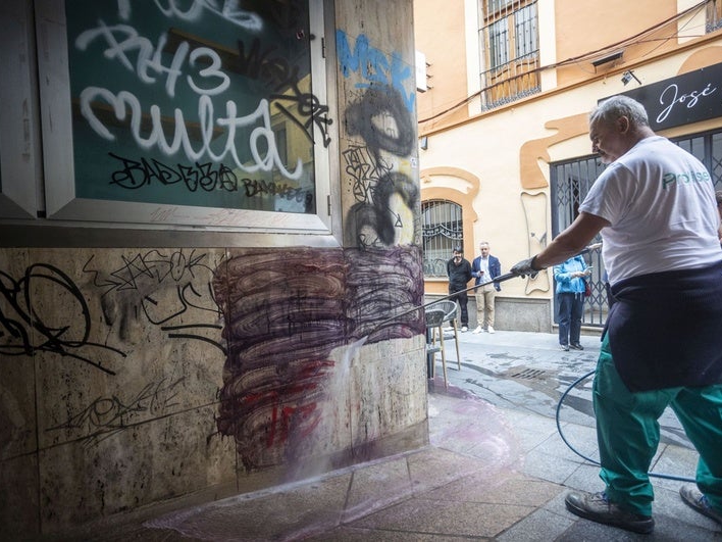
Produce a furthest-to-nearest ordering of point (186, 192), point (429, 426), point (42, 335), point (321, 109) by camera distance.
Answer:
point (429, 426) → point (321, 109) → point (186, 192) → point (42, 335)

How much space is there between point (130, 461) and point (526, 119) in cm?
913

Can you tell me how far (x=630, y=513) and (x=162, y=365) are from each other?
2.41 metres

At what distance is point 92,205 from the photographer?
2142 millimetres

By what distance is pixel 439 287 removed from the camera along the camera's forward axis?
11.1 metres

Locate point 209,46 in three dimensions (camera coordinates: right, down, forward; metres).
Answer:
(-0.84, -1.25, 2.53)

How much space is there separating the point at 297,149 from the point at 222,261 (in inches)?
34.2

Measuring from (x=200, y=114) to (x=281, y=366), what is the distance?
4.90 ft

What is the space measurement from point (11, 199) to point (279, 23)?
1.79m

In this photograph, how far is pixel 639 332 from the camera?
2114 millimetres

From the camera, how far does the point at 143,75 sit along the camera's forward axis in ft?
7.55

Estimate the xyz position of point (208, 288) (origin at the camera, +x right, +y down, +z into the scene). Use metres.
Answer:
(-0.81, 0.09, 2.43)

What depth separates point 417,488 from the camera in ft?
8.93

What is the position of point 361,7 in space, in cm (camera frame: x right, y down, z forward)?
(0, -178, 308)

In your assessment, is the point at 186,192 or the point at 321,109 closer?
the point at 186,192

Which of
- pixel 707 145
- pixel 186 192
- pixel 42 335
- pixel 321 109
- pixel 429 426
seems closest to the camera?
pixel 42 335

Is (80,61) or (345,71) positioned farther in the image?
(345,71)

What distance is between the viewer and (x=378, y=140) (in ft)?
10.4

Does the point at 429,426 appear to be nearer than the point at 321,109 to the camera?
No

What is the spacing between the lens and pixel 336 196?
2968 millimetres

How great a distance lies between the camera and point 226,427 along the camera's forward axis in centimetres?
252

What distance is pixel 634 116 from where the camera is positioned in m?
2.28

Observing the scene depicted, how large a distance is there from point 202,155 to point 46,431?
4.94ft
